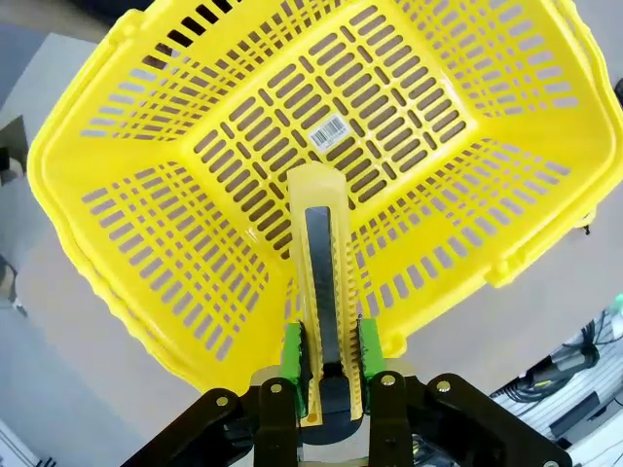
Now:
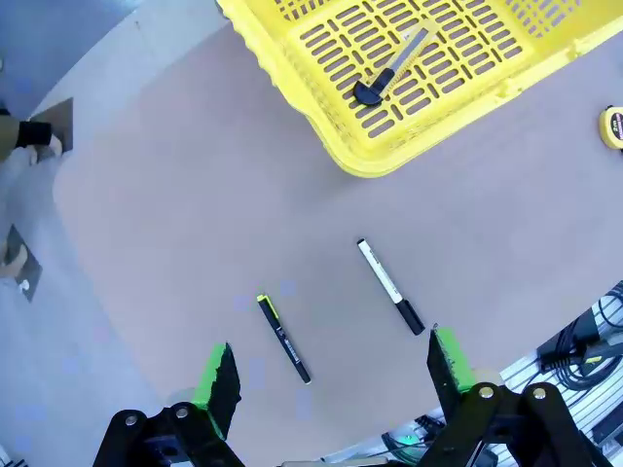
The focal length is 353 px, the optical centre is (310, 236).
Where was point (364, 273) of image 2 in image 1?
hidden
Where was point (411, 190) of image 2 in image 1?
hidden
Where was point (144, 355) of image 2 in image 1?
[132, 421]
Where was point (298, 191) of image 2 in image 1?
hidden
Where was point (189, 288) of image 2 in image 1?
[153, 379]
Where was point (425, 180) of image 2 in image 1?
hidden
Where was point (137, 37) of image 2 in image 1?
[74, 42]
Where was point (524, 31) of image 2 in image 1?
[469, 104]
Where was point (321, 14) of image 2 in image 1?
[213, 115]
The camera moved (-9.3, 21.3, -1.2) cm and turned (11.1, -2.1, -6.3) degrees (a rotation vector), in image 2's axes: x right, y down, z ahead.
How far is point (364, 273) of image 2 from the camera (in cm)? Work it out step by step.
Match in image 1: hidden, so can't triangulate
Estimated depth ≈ 42.2 cm
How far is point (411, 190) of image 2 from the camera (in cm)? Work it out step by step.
Match in image 1: hidden, so can't triangulate
Estimated depth ≈ 40.3 cm
